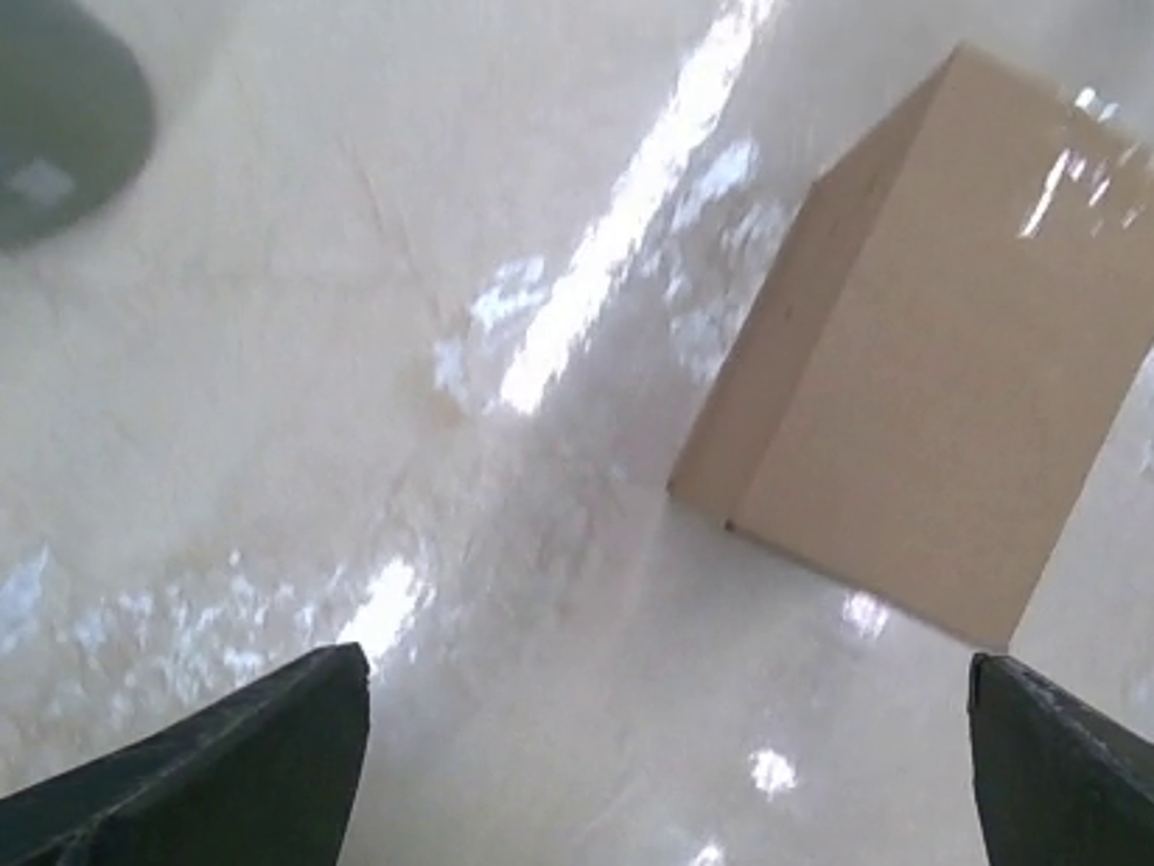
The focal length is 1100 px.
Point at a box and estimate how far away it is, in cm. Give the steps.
Location: (959, 315)
Endpoints: (832, 574), (1061, 97)
Size in pixels = √((1061 - 832)² + (574 - 97)²) = 529 px
Actual size ≈ 10.0 cm
Distance from the camera = focal length × actual size / size in pixels = 1100 × 10.0 / 529 = 20.8 cm
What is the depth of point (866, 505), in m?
0.201
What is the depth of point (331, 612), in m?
0.302
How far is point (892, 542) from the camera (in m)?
0.202
